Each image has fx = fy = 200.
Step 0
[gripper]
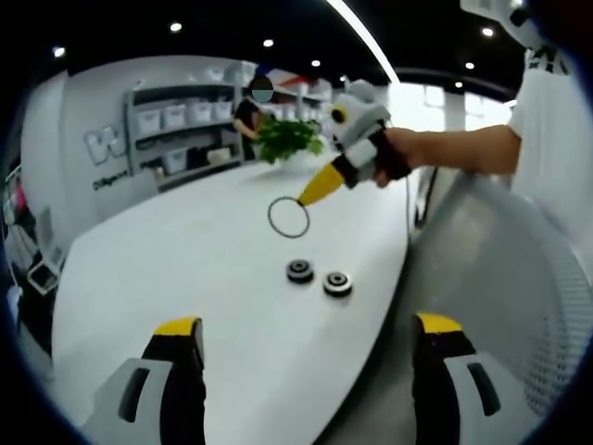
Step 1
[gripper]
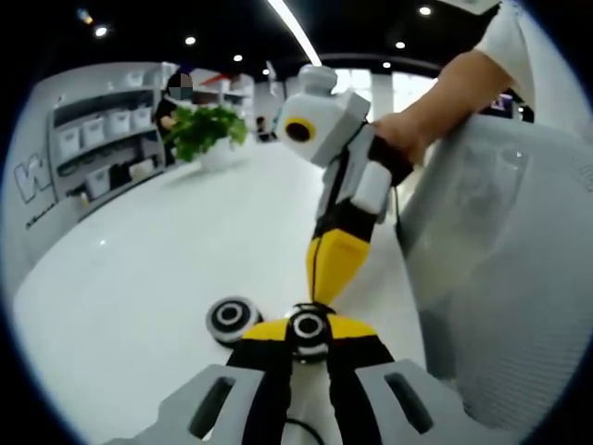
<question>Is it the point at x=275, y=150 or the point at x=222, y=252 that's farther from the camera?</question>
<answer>The point at x=275, y=150</answer>
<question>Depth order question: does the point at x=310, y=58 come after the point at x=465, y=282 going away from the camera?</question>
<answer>Yes</answer>
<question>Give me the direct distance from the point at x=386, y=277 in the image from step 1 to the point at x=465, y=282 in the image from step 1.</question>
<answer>About 8.7 centimeters</answer>
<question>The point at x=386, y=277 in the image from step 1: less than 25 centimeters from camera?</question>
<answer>Yes</answer>
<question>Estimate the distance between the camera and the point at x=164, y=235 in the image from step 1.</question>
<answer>About 28.4 centimeters</answer>
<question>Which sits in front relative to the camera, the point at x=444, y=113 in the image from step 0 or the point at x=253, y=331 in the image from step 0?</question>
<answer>The point at x=253, y=331 in the image from step 0</answer>
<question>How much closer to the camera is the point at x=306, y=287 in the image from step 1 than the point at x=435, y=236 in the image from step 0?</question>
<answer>12.1 centimeters</answer>
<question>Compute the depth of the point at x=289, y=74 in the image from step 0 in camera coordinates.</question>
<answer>About 317.2 centimeters</answer>
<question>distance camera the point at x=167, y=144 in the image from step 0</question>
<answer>About 198.6 centimeters</answer>
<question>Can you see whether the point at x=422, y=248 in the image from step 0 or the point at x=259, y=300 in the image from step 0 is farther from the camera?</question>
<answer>The point at x=422, y=248 in the image from step 0</answer>
